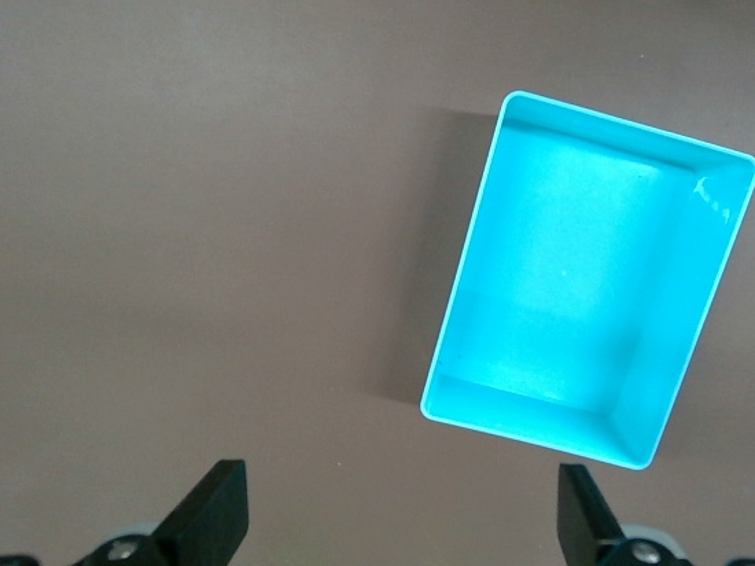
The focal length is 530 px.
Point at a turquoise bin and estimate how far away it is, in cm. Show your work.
Position in the image: (608, 217)
Opposite edges: (463, 251), (705, 318)
Apparent size = sqrt((705 - 463)**2 + (318 - 251)**2) = 251 px
Actual size ~ 25.2 cm
Depth = focal length * actual size / apparent size = 530 * 25.2 / 251 = 53.2 cm
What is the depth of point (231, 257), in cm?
59.8
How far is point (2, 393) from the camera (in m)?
0.634
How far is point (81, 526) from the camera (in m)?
0.669
